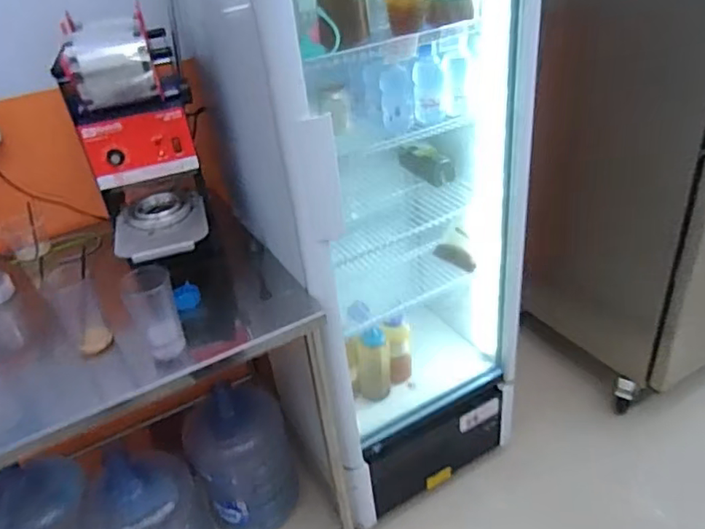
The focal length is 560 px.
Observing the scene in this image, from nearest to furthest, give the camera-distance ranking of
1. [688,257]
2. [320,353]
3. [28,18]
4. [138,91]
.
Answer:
1. [138,91]
2. [320,353]
3. [28,18]
4. [688,257]

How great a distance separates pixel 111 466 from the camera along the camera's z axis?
51.65 inches

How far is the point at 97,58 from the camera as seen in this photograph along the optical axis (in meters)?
0.932

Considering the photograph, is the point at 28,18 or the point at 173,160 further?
the point at 28,18

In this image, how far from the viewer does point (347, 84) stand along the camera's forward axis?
1123 mm

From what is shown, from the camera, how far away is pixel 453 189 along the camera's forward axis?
4.423 feet

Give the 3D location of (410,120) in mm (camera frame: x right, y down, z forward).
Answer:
(117, -291, 1145)

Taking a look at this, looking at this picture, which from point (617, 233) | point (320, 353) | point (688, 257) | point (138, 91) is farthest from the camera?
point (617, 233)

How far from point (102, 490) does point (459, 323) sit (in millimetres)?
954

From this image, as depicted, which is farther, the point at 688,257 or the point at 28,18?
the point at 688,257

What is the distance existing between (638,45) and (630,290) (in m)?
0.650

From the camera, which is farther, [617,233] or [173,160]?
[617,233]

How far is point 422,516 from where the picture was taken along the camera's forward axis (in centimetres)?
157.6

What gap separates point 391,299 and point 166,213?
589 mm

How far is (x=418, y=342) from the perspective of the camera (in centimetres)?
150.3

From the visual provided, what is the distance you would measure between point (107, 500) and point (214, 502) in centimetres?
26.4

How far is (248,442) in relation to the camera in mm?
1433

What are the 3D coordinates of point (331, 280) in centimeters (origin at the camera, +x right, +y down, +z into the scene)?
(-4.1, 3.0, 106.9)

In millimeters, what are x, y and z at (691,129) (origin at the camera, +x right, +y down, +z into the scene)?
(767, -306, 1279)

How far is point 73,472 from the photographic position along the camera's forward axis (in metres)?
1.293

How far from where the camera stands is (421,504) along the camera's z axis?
1564 millimetres

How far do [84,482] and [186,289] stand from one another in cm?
60.2

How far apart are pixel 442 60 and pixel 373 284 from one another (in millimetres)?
563
